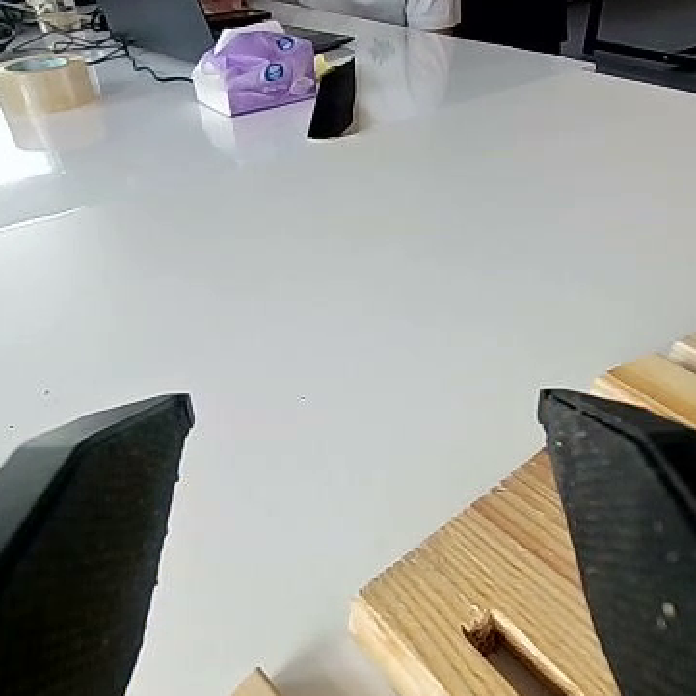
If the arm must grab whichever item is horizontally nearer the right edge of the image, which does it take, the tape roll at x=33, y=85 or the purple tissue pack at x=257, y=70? the purple tissue pack
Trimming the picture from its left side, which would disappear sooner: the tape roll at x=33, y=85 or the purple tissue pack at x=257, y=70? the tape roll
